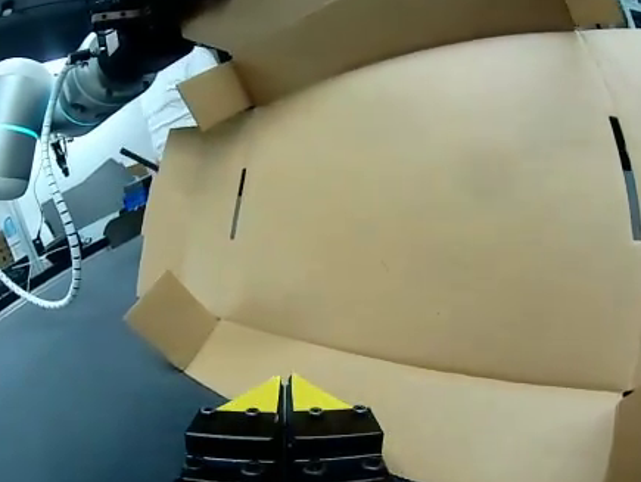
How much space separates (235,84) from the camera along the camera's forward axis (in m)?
0.183

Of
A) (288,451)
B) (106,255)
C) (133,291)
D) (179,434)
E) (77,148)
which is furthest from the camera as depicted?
(77,148)

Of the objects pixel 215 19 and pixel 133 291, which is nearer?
pixel 215 19

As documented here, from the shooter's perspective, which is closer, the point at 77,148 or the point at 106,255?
the point at 106,255

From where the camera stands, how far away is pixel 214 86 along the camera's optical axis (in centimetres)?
17.5

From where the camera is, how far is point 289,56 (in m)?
0.161

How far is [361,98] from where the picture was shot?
0.142 m

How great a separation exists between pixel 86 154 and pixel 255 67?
3333 millimetres

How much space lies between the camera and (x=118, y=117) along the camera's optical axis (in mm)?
2701

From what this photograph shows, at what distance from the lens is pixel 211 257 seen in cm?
18.7

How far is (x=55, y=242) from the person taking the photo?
3.002ft

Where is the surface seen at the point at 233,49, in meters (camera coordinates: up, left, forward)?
(0.130, 0.054, 0.173)

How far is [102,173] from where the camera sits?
251.7 centimetres

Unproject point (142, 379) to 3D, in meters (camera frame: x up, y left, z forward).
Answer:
(-0.073, 0.094, 0.133)

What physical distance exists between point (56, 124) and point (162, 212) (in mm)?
237

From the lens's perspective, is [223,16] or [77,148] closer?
[223,16]

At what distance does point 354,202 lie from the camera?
0.138 m

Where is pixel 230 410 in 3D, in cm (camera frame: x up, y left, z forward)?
(-5.2, 2.7, 8.3)

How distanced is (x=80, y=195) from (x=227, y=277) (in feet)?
10.095

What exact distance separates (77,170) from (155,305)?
3299 millimetres

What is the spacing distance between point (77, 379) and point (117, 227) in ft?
4.826

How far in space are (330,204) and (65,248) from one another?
4.173 feet

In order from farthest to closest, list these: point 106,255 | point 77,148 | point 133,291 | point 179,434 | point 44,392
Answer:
point 77,148 > point 106,255 > point 133,291 > point 44,392 > point 179,434
